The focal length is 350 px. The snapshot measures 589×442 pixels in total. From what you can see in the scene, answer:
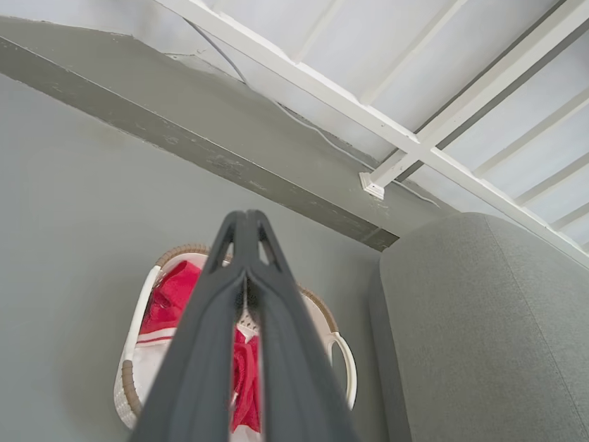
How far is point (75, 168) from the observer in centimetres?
55.3

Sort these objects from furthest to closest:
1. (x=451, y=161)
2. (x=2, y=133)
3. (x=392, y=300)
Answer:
1. (x=451, y=161)
2. (x=392, y=300)
3. (x=2, y=133)

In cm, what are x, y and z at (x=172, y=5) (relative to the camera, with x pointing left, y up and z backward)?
(23.4, 42.3, -61.8)

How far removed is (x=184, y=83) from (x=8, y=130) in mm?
395

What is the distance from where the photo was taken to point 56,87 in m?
0.587

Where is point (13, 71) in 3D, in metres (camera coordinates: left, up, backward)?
(0.535, 0.287, -0.556)

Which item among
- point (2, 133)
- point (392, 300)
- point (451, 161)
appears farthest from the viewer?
point (451, 161)

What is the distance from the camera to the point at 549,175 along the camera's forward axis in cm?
112.5

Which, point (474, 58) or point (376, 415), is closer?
point (376, 415)

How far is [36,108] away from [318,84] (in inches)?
22.86

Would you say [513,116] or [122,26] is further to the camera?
[513,116]

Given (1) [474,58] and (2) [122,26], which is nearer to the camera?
(2) [122,26]

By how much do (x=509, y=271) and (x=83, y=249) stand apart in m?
0.653

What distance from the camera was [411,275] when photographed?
0.683 metres

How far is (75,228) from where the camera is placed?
497mm

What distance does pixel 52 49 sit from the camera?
0.572m

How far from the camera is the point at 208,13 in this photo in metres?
0.639

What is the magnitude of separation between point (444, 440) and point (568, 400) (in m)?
0.158

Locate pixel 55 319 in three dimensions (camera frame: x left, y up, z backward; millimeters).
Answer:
(316, -134, -416)

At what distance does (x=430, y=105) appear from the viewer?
3.661 feet

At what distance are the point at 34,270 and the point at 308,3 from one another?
0.870 meters

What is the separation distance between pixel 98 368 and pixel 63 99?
0.518m

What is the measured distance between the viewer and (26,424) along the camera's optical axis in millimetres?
344
